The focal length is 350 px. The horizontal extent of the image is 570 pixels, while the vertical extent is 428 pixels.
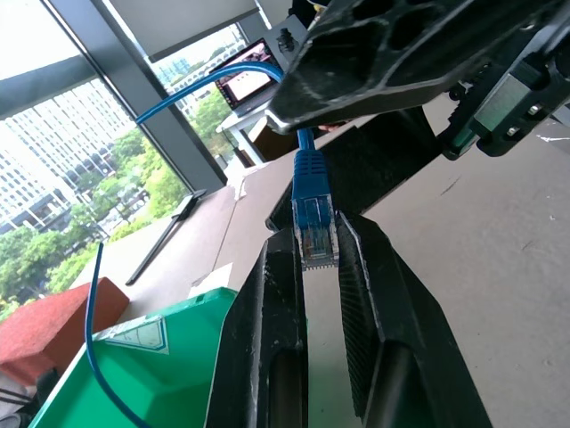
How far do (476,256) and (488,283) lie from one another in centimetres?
2.6

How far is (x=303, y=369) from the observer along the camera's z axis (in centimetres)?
6.1

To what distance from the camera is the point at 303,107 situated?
2.49 inches

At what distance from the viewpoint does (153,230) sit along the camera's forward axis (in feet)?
2.276

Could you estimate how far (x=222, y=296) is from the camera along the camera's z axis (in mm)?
235

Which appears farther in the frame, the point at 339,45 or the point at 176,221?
the point at 176,221

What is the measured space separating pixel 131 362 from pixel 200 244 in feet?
0.851

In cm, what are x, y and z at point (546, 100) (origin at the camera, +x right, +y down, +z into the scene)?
(6.9, -3.0, 9.2)

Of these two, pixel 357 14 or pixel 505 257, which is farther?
pixel 505 257

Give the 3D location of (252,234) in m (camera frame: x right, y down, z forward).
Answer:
(-0.042, 0.026, 0.465)

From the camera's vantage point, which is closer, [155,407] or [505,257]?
[505,257]

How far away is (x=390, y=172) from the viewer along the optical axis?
0.127 meters

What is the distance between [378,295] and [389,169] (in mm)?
74

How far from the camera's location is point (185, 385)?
0.946 ft

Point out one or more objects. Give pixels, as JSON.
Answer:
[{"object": "blue cable", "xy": [313, 223]}]

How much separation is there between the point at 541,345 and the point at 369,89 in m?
0.192

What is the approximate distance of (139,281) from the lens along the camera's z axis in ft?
1.798

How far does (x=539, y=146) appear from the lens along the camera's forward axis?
0.297m
